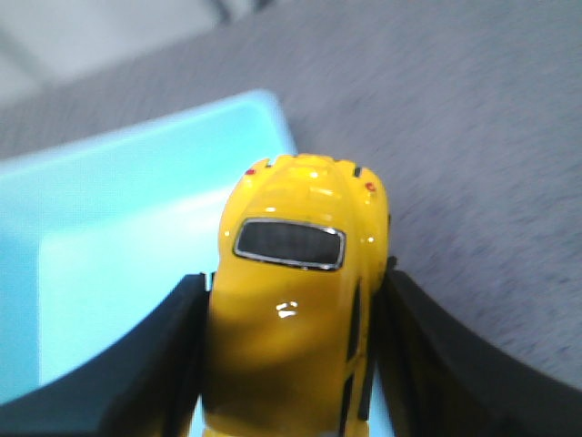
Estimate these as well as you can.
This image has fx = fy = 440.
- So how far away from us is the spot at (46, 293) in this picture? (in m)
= 0.359
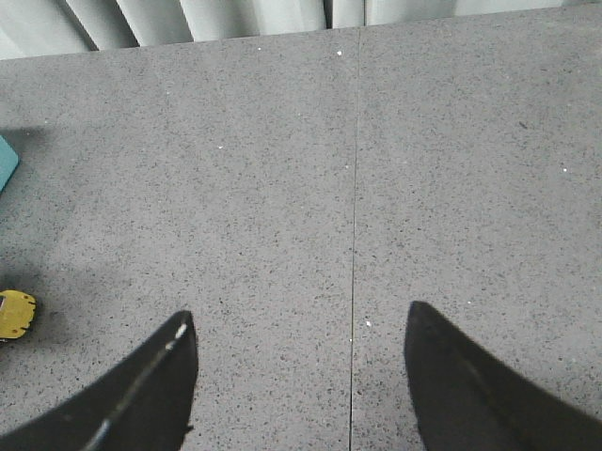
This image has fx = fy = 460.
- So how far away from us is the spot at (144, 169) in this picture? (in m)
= 0.527
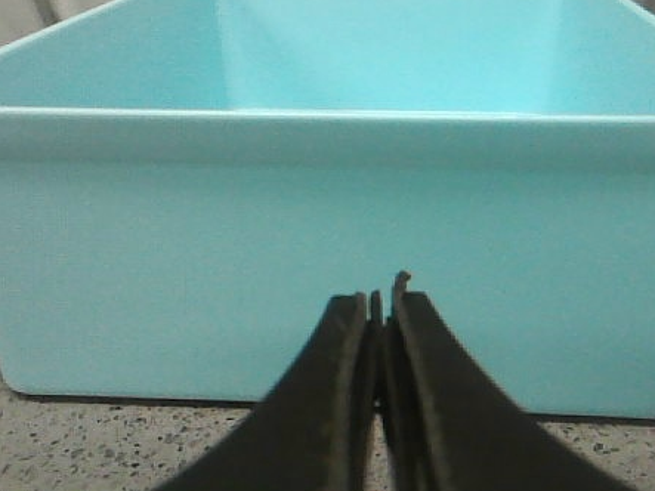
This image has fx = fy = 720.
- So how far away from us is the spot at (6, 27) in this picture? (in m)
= 0.675
